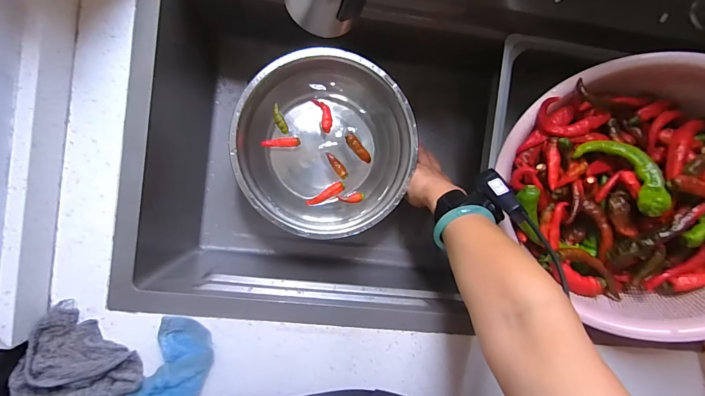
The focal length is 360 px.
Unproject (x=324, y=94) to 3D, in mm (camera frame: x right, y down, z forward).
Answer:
(-41, -154, 541)

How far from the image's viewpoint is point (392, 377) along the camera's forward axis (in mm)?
420

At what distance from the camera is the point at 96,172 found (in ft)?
1.225

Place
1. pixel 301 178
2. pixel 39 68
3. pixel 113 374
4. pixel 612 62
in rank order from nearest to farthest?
pixel 39 68, pixel 113 374, pixel 612 62, pixel 301 178

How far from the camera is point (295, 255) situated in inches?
23.64

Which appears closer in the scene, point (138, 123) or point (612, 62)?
point (138, 123)

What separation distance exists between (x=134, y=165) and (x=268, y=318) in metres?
0.214

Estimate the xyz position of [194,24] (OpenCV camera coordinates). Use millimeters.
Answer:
(-205, -226, 473)

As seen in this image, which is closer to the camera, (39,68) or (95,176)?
(39,68)

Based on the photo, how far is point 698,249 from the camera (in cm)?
43.4

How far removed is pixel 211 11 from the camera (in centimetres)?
51.4

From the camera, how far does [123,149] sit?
0.378 meters

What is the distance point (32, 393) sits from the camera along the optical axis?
1.160 ft

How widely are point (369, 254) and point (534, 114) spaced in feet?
1.068

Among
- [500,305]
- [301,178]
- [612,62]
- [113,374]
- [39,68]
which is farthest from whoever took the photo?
[301,178]

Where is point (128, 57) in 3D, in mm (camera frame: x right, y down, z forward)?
(-231, -145, 375)

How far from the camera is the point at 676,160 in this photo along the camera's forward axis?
40.6 centimetres

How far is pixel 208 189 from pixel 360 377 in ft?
1.173

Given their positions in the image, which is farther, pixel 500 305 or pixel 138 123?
pixel 138 123

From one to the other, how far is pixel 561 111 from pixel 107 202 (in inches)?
21.23

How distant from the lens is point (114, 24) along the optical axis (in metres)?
0.372

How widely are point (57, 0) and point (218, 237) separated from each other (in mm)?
351

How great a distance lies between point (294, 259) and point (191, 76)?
1.015 ft
